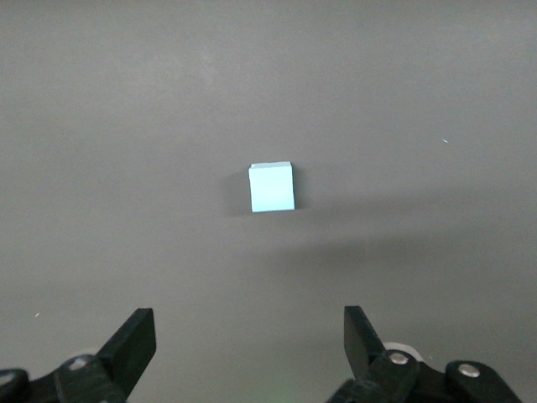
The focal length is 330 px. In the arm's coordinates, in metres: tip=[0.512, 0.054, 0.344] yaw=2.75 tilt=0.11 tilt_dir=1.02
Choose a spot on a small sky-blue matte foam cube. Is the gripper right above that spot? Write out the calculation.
Small sky-blue matte foam cube: pixel (271, 178)
Where the gripper would land: (267, 209)
Gap right in the picture ≈ 0.006 m
Gap up in the picture ≈ 0.043 m
Picture right, in the arm's axes = (cos(yaw), sin(yaw)) = (cos(2.75), sin(2.75)) = (-0.924, 0.382)
Picture up, in the arm's axes = (-sin(yaw), cos(yaw)) = (-0.382, -0.924)
Move = gap right × picture right + gap up × picture up = 0.006 × (-0.924, 0.382) + 0.043 × (-0.382, -0.924) = (-0.022, -0.037) m
Target = tip + move = (0.512, 0.054) + (-0.022, -0.037) = (0.490, 0.017) m
Distance to move = √((-0.022)² + (-0.037)²) = 0.043 m
Lined up (within 0.02 m)? 0.043 ≥ 0.02, so no
